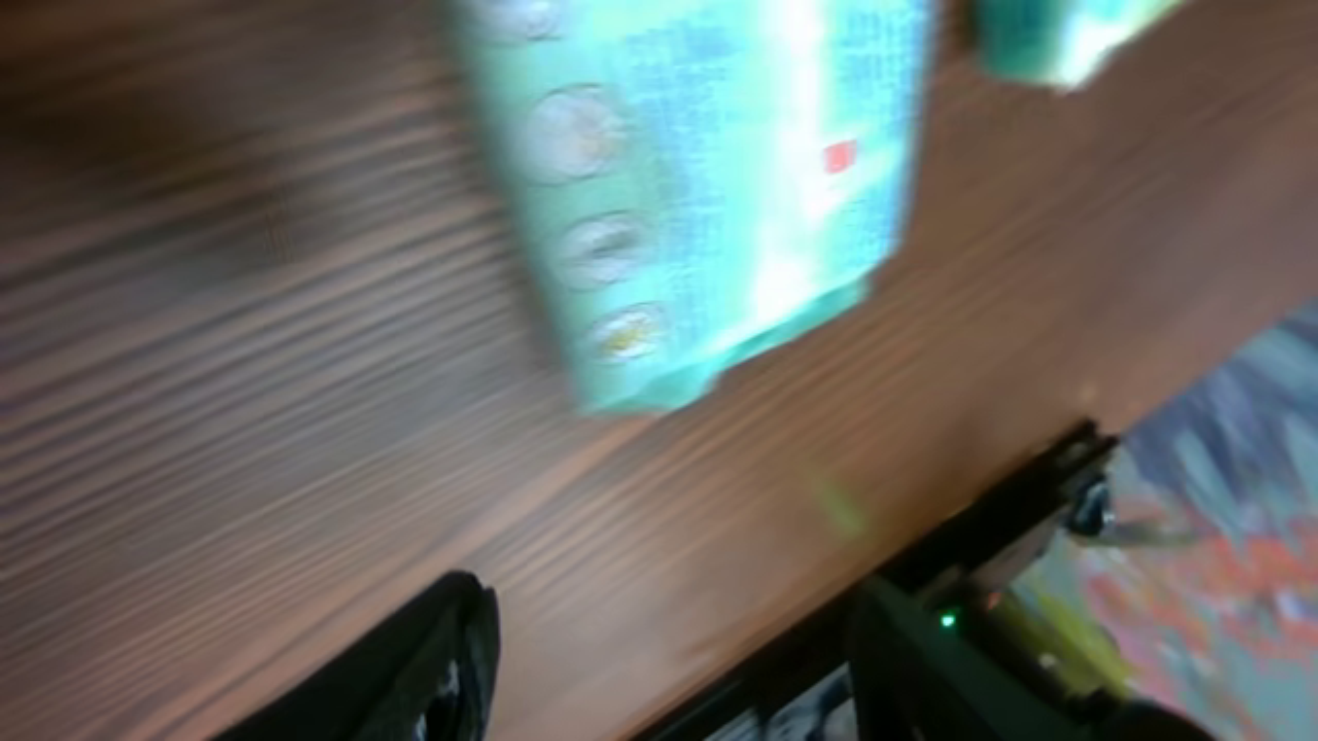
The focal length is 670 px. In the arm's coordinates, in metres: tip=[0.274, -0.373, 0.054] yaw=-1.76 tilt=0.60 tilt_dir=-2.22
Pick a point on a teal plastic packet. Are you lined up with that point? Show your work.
Teal plastic packet: pixel (703, 122)
Going straight down, the gripper lands at: (499, 368)
Gap right in the picture ~ 0.028 m
Gap up in the picture ~ 0.053 m
Picture right, in the arm's axes = (cos(yaw), sin(yaw)) = (cos(-1.76), sin(-1.76)) = (-0.188, -0.982)
Picture up, in the arm's axes = (-sin(yaw), cos(yaw)) = (0.982, -0.188)
Move = gap right * picture right + gap up * picture up = 0.028 * (-0.188, -0.982) + 0.053 * (0.982, -0.188) = (0.047, -0.037) m
Target = tip + move = (0.274, -0.373) + (0.047, -0.037) = (0.321, -0.410) m
Length of the move = sqrt(0.047**2 + (-0.037)**2) = 0.060 m
Lined up (within 0.02 m)? 0.060 >= 0.02, so no
